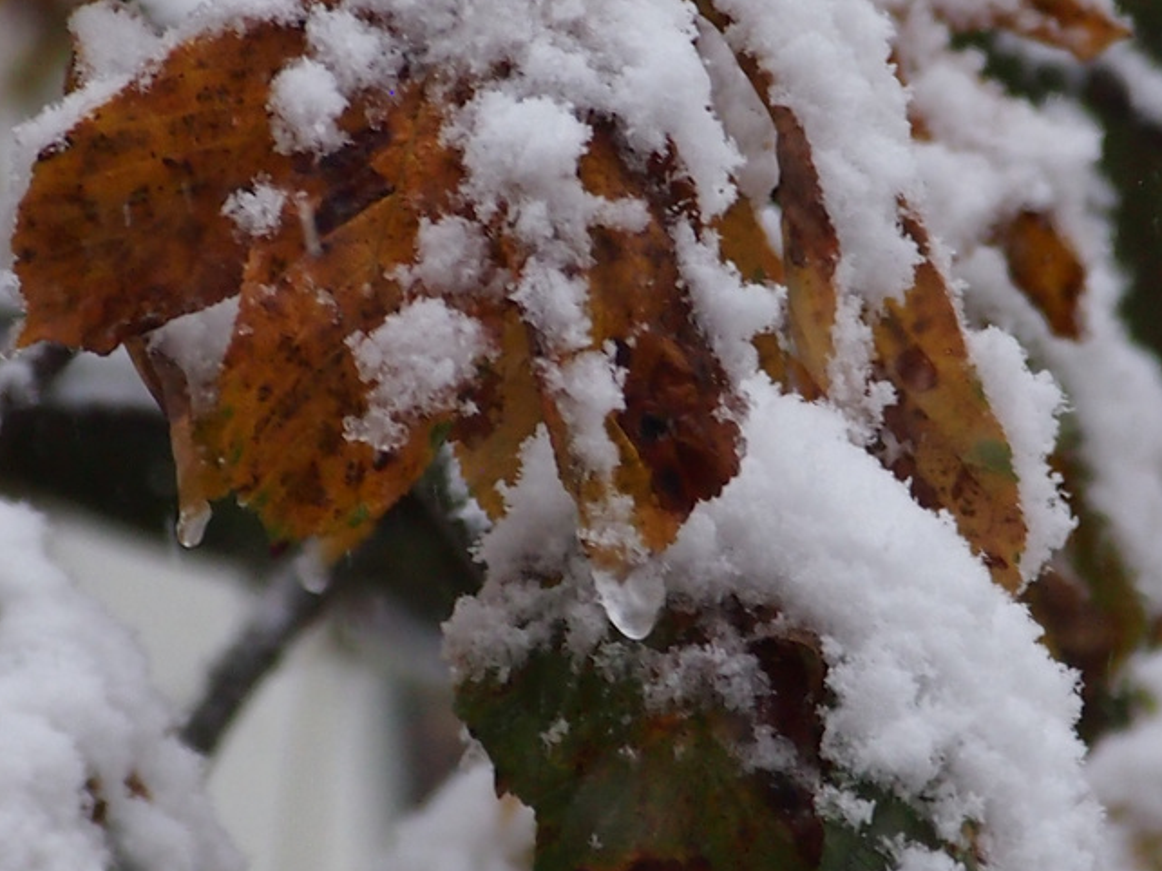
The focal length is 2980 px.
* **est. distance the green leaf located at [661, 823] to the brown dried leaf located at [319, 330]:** 7.7 cm
